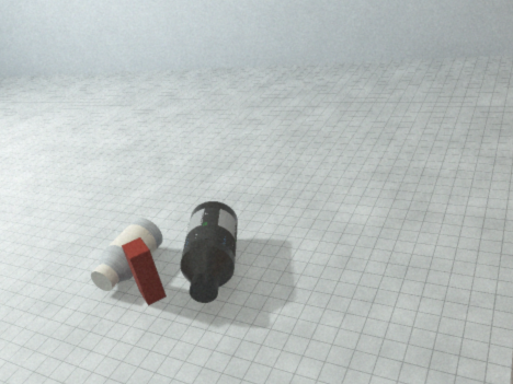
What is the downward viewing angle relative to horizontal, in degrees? about 30 degrees
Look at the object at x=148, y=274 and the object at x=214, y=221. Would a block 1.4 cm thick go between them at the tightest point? yes
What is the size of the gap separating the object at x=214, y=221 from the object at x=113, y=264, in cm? about 3.9 cm
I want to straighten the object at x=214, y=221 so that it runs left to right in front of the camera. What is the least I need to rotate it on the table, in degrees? about 89 degrees
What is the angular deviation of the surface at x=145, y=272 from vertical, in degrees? about 0 degrees
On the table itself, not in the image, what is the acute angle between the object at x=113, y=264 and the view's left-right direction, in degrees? about 66 degrees
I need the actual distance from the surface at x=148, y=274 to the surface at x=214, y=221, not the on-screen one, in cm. about 9.5 cm
